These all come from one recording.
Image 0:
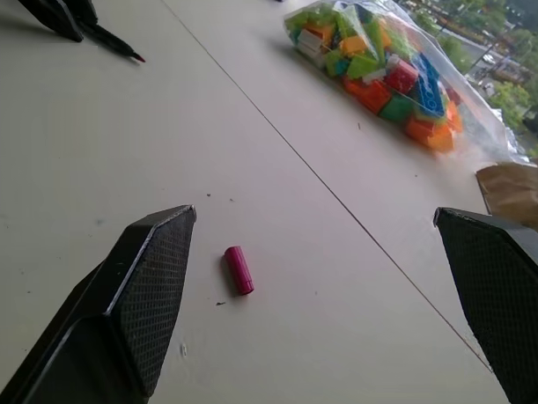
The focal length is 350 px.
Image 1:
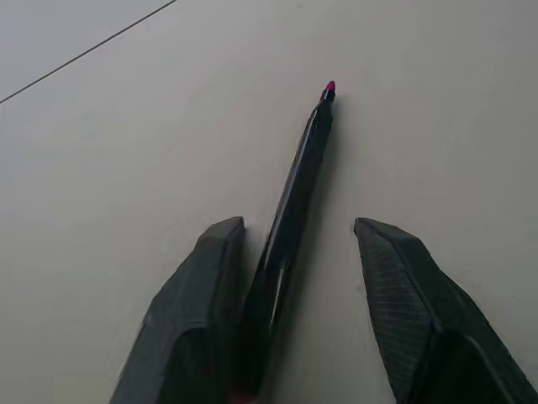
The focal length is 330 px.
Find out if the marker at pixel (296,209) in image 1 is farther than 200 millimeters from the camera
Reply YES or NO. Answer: NO.
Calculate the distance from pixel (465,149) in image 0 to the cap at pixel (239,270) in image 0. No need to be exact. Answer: 447 millimeters.
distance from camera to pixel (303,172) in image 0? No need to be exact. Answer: 341 millimeters.
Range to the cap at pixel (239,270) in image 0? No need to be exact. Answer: 222 millimeters.
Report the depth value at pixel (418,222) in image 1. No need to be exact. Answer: 96 millimeters.
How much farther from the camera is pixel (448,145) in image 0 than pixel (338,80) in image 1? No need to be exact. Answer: 372 millimeters.
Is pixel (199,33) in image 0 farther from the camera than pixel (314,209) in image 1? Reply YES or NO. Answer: YES.
